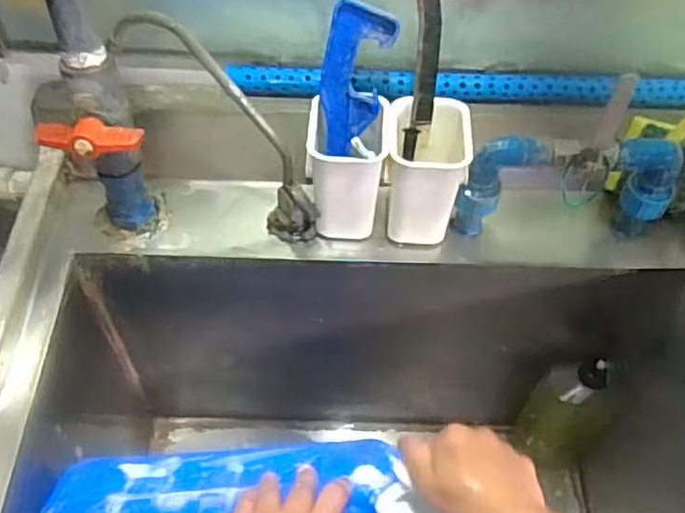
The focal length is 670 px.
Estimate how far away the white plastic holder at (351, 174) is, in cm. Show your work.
Edge pixels: (378, 102), (372, 232)
Actual size ≈ 12.4 cm
Size in the image = √((378 − 372)² + (232 − 102)²) = 130 px
Depth = focal length × actual size ÷ size in the image = 670 × 12.4 ÷ 130 = 63.9 cm
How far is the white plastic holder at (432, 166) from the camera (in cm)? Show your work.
Edge pixels: (435, 99), (431, 247)
Actual size ≈ 14.3 cm
Size in the image = √((435 − 431)² + (247 − 99)²) = 148 px
Depth = focal length × actual size ÷ size in the image = 670 × 14.3 ÷ 148 = 64.7 cm
